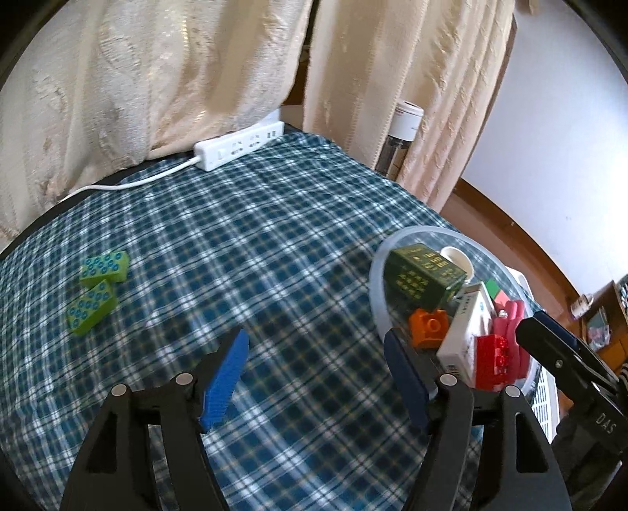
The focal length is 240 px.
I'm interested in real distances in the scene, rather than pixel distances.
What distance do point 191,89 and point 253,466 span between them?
50.7cm

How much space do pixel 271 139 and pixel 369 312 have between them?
14.30 inches

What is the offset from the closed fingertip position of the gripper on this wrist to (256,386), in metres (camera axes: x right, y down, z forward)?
(-0.043, 0.052, 0.029)

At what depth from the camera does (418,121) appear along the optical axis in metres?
0.509

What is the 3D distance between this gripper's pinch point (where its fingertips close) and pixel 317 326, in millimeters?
71

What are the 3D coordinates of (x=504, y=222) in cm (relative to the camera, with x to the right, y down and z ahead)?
(191.9, -45.8, 188.4)

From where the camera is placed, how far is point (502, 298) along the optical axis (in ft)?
0.694

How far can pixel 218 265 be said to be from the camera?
0.223 m

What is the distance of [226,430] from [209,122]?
1.302 feet

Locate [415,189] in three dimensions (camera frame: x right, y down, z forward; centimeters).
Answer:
(53.4, -41.4, 116.4)

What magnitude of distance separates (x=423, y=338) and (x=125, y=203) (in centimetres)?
39.9

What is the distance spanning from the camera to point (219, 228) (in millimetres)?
255

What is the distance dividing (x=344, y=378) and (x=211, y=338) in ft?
0.360

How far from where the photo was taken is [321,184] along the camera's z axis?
0.341m

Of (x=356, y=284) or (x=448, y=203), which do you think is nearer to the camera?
(x=356, y=284)

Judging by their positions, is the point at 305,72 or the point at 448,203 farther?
the point at 448,203

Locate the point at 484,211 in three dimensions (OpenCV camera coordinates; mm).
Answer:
(1744, -579, 2016)

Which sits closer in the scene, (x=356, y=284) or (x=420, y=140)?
(x=356, y=284)

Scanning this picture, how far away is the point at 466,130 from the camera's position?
37.05 inches

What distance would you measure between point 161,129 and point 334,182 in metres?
0.309

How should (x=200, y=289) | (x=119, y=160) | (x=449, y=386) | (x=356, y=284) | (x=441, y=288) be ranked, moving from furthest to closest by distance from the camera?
(x=119, y=160) → (x=356, y=284) → (x=200, y=289) → (x=441, y=288) → (x=449, y=386)

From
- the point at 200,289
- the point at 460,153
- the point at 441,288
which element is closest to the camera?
the point at 441,288

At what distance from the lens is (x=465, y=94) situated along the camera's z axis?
722 millimetres

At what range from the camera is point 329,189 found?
336 mm

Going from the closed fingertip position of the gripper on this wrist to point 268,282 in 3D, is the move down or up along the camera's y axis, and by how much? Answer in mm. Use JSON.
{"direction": "up", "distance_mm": 21}

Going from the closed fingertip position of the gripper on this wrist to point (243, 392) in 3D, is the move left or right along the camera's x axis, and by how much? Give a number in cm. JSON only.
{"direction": "left", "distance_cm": 5.2}

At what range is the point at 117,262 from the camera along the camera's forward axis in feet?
0.607
